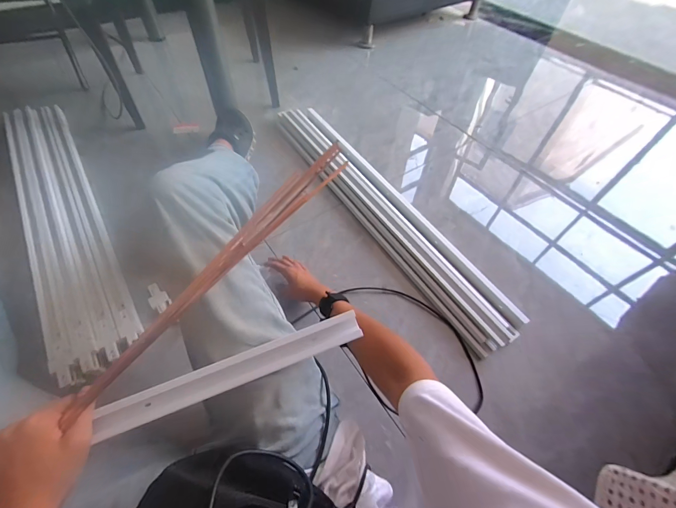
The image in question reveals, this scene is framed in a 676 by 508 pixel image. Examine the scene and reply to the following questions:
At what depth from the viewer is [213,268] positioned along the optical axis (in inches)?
13.92

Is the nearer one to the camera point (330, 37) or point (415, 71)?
point (415, 71)

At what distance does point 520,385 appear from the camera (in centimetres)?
60.7

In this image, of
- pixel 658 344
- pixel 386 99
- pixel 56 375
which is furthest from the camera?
pixel 386 99

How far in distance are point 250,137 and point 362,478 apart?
82.9 centimetres

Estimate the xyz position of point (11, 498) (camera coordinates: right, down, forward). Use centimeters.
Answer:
(-30.0, 22.5, 28.6)

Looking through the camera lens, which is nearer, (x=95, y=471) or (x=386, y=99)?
(x=95, y=471)

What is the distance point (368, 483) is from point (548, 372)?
44.1cm

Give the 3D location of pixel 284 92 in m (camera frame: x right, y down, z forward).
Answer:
(-0.203, -0.608, 1.167)

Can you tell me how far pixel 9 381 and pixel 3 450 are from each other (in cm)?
20.8

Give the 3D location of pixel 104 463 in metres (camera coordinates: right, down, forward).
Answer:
(-0.281, 0.251, 0.373)

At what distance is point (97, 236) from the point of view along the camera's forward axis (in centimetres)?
72.7

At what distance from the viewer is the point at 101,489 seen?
34.9 cm

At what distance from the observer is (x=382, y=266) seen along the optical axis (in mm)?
729

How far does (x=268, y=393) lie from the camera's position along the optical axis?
36.5 centimetres

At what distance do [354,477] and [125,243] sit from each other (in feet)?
2.400

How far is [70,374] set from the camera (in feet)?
1.751

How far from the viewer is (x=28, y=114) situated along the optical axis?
0.965 metres

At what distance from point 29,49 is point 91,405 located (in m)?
1.781

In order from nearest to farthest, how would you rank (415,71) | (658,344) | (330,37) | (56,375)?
(56,375)
(658,344)
(415,71)
(330,37)

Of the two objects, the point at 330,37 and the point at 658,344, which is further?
the point at 330,37

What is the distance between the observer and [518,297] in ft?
2.321

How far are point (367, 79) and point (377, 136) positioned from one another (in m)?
0.414
